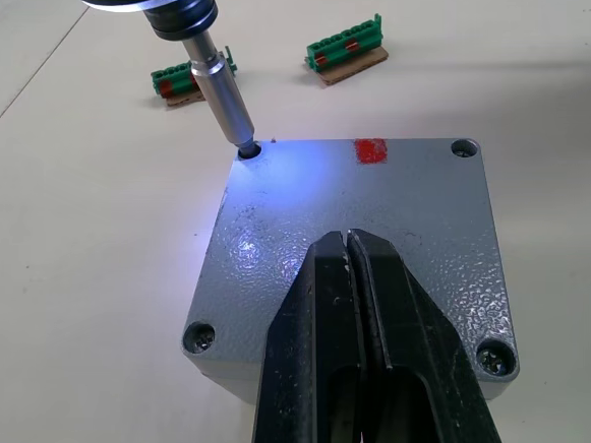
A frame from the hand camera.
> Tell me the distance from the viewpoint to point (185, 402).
14.7 centimetres
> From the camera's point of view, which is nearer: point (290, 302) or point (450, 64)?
point (290, 302)
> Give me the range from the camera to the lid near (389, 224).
10.9 centimetres
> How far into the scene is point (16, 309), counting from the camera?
17.9 centimetres
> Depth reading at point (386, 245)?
9.5 centimetres
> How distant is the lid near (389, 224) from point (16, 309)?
16.8 centimetres
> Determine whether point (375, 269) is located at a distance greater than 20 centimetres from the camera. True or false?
false
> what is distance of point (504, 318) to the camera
9.0 centimetres
